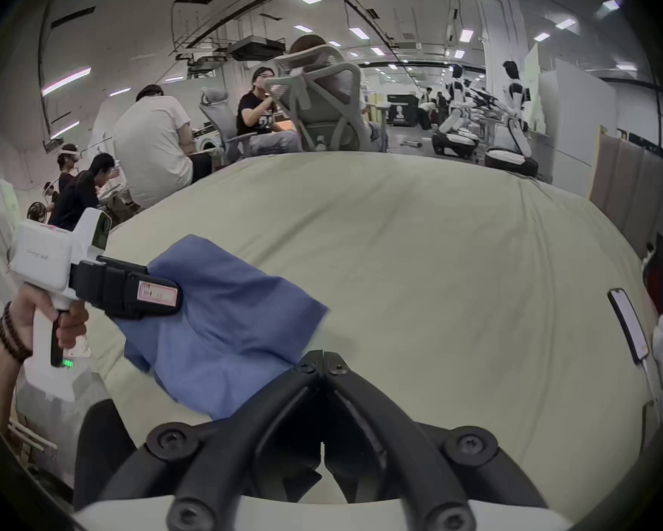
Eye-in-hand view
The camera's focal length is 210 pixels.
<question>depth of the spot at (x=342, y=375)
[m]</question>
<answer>Estimated at 0.079 meters.</answer>
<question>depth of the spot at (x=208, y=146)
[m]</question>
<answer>Estimated at 2.178 meters.</answer>
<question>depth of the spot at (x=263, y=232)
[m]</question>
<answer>Estimated at 0.400 meters.</answer>
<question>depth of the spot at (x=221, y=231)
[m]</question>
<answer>Estimated at 0.431 meters.</answer>
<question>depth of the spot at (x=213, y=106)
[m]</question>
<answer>Estimated at 1.263 meters.</answer>
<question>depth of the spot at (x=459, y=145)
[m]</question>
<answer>Estimated at 2.590 meters.</answer>
